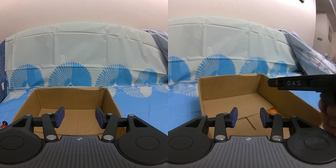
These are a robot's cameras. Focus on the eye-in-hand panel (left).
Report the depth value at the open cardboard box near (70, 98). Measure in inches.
Estimated at 14.9 in.
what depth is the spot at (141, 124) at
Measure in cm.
6.9 cm from the camera.
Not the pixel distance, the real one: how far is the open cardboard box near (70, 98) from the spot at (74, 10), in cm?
Approximately 67.2 cm.
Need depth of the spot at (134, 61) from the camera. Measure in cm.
61.1 cm, roughly.
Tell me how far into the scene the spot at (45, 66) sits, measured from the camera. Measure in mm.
Maybe 562 mm.
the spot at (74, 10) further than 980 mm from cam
No
